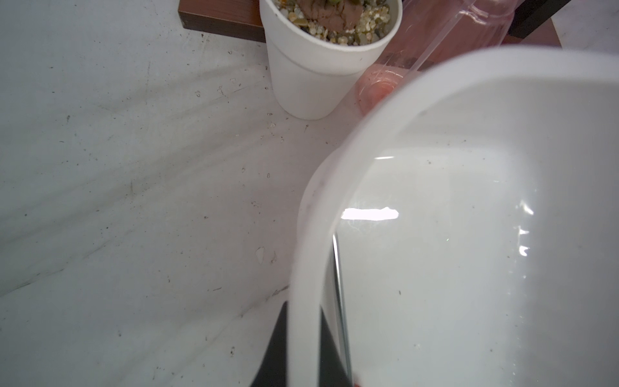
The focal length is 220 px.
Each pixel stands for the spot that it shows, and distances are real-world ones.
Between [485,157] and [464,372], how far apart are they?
117 millimetres

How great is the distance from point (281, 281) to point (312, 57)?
0.15 m

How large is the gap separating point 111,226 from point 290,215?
13.2 centimetres

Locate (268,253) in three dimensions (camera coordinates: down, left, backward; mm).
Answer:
(47, 30, -173)

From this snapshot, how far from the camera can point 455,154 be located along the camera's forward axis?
11.0cm

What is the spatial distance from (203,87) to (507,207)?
0.790 feet

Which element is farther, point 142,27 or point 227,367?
point 142,27

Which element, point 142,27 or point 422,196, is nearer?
point 422,196

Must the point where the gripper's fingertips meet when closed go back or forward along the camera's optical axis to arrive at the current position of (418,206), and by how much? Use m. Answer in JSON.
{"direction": "forward", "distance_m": 0.018}

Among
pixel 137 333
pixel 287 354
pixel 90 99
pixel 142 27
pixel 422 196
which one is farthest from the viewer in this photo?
pixel 142 27

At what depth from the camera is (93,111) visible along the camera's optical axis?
177 millimetres

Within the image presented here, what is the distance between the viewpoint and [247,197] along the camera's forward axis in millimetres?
182

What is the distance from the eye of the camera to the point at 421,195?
4.44 inches

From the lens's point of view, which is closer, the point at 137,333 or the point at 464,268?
the point at 464,268

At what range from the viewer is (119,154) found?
0.17m

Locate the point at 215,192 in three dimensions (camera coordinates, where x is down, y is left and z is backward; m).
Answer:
(0.002, 0.074, -0.178)

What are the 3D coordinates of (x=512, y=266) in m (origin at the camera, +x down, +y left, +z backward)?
(0.040, -0.116, -0.121)

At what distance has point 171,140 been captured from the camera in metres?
0.18

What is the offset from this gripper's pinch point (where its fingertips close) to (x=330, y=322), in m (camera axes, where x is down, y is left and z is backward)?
(0.018, -0.014, -0.025)

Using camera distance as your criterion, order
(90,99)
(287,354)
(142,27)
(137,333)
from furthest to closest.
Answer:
(142,27) > (90,99) > (137,333) > (287,354)

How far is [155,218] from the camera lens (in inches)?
6.48

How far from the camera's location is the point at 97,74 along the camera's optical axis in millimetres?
186

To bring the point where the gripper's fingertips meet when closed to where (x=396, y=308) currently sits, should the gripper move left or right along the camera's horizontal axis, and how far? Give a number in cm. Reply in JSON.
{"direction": "right", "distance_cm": 5.0}

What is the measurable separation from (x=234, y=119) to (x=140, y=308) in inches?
6.05

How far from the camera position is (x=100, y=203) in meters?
0.16

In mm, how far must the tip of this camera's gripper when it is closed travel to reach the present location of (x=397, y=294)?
56

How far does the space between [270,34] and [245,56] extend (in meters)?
0.09
